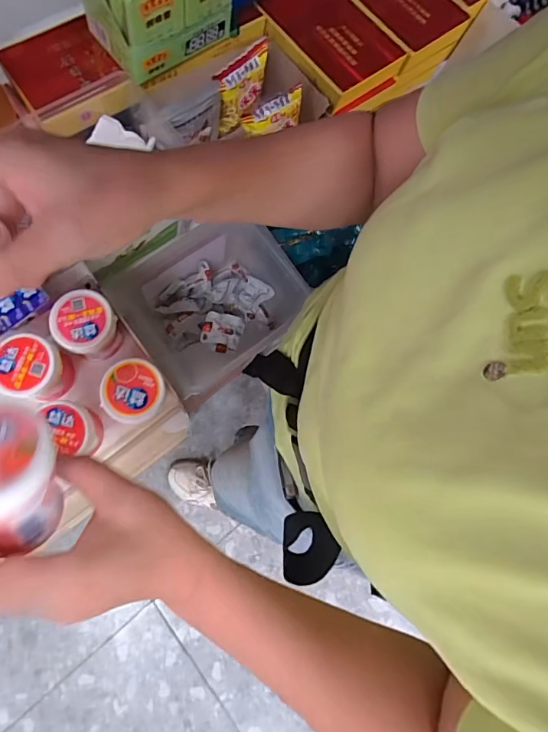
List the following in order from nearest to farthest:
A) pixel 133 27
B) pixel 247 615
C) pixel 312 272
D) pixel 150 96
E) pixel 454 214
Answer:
1. pixel 454 214
2. pixel 247 615
3. pixel 133 27
4. pixel 150 96
5. pixel 312 272

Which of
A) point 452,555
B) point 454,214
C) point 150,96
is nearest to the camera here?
point 452,555

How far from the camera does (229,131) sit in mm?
523

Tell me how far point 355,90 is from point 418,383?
416 mm

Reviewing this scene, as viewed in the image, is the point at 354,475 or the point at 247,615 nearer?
the point at 354,475

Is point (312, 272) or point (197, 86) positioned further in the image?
point (312, 272)

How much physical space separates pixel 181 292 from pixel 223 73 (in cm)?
28.2

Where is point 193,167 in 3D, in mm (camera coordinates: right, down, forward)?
(-47, -113, 227)

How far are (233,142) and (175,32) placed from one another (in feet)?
0.772

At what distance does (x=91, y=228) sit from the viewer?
0.616 feet

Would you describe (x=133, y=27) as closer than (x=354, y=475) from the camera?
No

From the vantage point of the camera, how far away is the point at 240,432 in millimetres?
1096

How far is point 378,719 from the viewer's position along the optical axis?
295 mm

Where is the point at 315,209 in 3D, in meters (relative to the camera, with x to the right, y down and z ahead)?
(0.029, -0.123, 0.328)

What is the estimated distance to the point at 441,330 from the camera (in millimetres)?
222

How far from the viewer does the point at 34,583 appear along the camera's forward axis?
0.693 ft

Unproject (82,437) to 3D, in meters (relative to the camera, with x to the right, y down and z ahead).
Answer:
(-0.159, 0.055, 0.345)

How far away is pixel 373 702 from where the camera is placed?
298 mm

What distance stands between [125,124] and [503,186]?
408 millimetres

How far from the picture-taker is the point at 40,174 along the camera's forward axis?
7.04 inches

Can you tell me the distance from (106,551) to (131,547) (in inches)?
0.55

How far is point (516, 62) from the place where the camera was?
0.219 m

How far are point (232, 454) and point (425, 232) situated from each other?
1.960 ft
